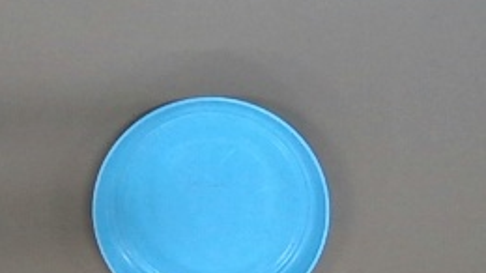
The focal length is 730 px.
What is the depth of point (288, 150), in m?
0.606
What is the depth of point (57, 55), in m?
0.612
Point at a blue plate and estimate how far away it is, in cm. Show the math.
Location: (212, 208)
Edge pixels: (92, 210), (329, 210)
Size in the image = 329 - 92 = 237 px
Real size ≈ 19.9 cm
Depth = focal length * real size / size in the image = 730 * 19.9 / 237 = 61.3 cm
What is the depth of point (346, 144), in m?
0.613
